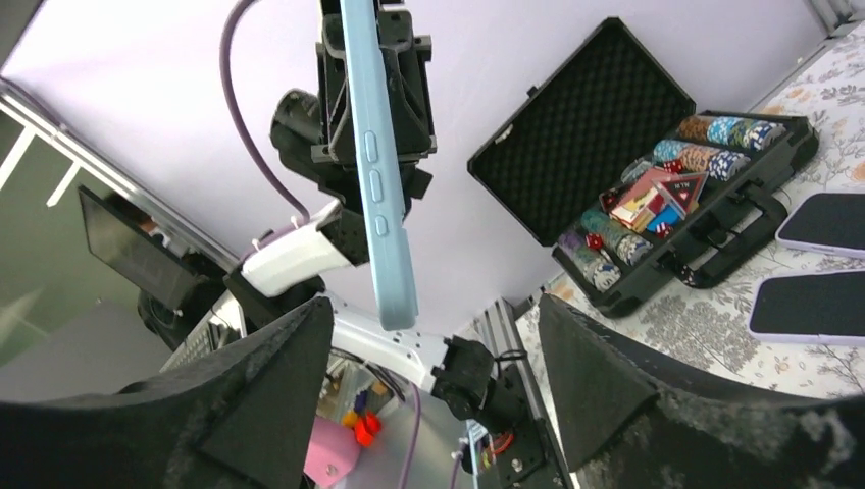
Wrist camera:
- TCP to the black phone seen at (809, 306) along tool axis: 14.0 cm
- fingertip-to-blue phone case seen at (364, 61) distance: 8.9 cm
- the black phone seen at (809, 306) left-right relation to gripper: right
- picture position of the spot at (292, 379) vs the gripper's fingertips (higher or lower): lower
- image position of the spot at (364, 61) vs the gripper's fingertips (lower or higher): higher
